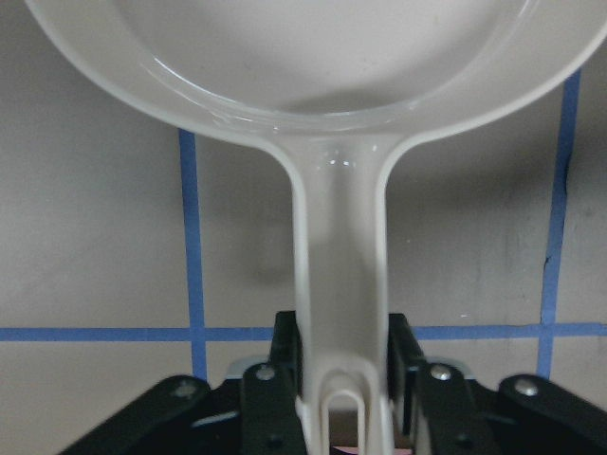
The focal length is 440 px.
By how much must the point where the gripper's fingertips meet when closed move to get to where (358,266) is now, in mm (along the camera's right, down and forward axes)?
(4, -25, -13)

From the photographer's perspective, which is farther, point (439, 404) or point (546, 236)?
point (546, 236)

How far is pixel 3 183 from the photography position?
10.93 inches

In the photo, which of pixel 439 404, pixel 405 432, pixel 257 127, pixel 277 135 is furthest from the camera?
pixel 257 127

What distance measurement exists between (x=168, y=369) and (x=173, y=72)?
0.670ft

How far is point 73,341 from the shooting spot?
298mm

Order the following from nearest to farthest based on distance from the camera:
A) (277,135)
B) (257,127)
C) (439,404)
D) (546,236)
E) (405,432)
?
(439,404)
(405,432)
(277,135)
(257,127)
(546,236)

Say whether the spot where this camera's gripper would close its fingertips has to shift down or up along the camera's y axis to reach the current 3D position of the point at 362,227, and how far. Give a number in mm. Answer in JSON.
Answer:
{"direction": "up", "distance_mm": 38}

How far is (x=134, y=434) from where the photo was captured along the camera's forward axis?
0.09m

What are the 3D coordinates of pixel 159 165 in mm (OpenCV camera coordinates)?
(-95, -38, 277)

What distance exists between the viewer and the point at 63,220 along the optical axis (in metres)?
0.28

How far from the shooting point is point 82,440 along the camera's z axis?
0.281ft

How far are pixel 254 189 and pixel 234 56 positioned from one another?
10.3cm

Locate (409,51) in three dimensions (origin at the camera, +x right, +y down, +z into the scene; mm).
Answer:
(43, -77, 196)

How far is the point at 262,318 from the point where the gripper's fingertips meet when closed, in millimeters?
147

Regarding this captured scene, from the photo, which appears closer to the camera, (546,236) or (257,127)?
(257,127)

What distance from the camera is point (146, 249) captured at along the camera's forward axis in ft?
0.94

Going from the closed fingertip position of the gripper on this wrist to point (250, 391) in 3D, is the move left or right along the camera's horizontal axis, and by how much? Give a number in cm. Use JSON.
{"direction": "left", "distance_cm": 2.5}

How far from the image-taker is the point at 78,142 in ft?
0.90

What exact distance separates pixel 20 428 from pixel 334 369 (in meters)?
0.29

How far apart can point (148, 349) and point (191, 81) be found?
193mm

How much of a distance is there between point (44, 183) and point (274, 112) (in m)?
0.18

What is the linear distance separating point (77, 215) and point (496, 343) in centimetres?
29.1

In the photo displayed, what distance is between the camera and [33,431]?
0.31m

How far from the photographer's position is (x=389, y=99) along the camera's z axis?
0.20m

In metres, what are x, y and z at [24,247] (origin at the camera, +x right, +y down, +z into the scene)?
(-0.186, 0.014, 0.286)

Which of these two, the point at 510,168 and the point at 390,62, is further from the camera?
the point at 510,168
